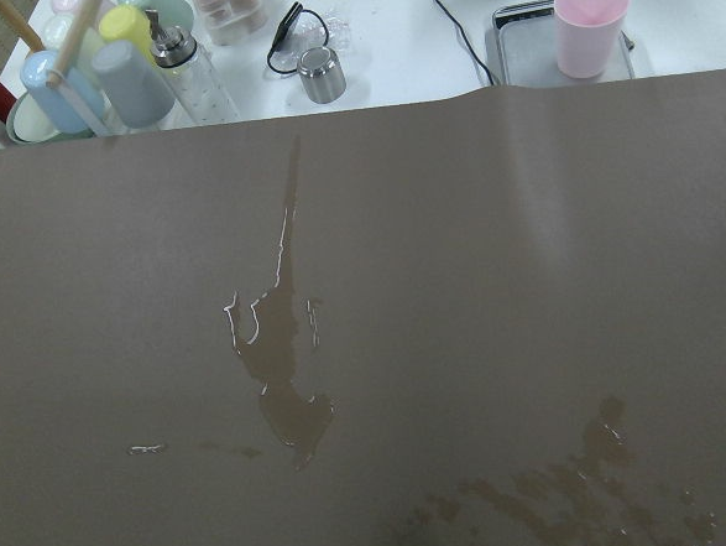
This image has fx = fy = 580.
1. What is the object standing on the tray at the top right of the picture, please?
It is a pink cup.
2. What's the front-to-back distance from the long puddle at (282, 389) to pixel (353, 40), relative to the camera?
around 13.6 inches
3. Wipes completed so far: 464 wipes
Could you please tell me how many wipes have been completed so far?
464 wipes.
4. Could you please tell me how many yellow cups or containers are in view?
There is one yellow container in view.
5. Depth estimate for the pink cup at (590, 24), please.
around 23.4 inches
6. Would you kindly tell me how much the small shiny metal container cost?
Sorry, I can't tell its price from a photo.
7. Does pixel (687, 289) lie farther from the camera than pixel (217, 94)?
no
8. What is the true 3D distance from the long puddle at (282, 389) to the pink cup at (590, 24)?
around 18.9 inches
